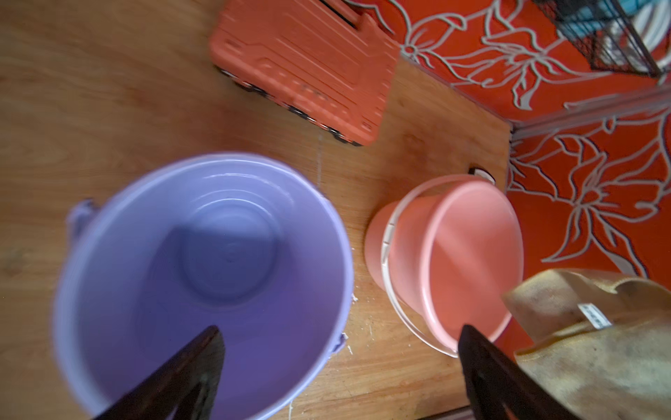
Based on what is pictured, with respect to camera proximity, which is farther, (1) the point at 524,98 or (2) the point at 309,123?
(1) the point at 524,98

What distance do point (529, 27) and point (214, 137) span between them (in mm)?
528

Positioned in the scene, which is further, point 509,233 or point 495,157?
point 495,157

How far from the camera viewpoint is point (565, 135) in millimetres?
588

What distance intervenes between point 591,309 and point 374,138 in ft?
1.06

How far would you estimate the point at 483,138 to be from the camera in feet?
2.09

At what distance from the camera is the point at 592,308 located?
0.755ft

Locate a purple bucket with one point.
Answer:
(203,276)

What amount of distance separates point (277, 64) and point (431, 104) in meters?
0.37

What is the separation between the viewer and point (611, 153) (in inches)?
20.13

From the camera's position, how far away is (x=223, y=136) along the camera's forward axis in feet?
1.12

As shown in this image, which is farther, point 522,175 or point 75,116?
point 522,175

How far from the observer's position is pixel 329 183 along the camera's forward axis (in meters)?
0.42

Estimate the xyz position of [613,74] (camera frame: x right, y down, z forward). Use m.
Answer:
(0.512, -0.226, 0.435)

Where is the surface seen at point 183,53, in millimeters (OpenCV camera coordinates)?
(-213, -193, 321)

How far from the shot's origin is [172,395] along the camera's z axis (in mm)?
67

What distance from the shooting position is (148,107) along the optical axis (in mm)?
304

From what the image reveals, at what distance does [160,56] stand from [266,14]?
0.489ft
